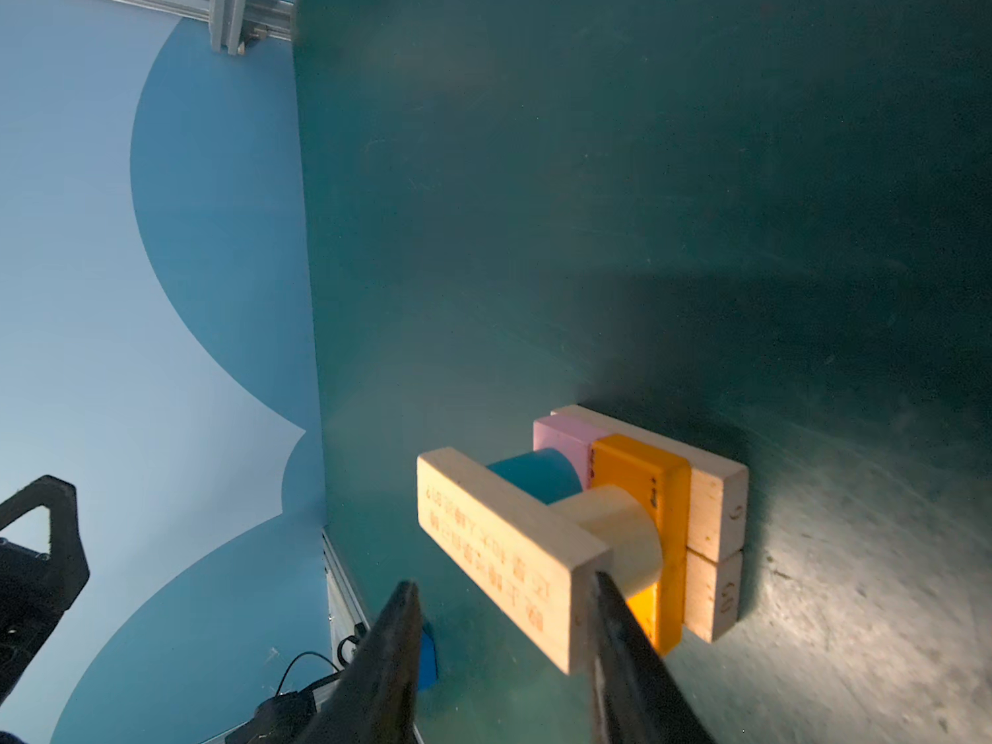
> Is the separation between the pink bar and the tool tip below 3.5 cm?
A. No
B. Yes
A
